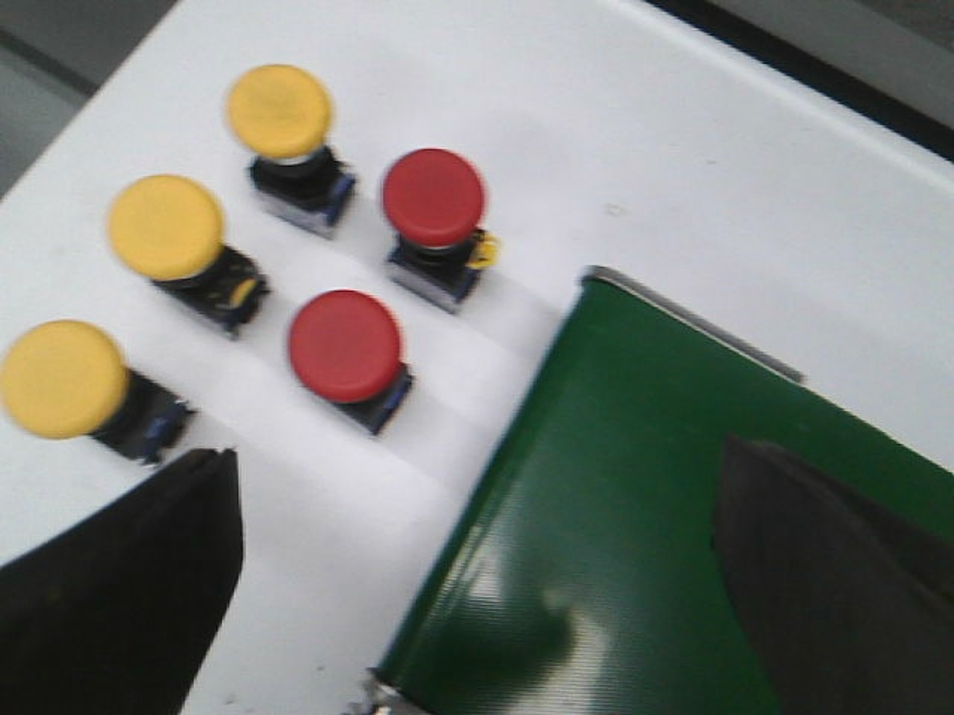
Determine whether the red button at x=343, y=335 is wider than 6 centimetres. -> No
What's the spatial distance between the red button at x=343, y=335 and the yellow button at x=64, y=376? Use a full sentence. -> The distance separating the red button at x=343, y=335 and the yellow button at x=64, y=376 is roughly 8.5 centimetres.
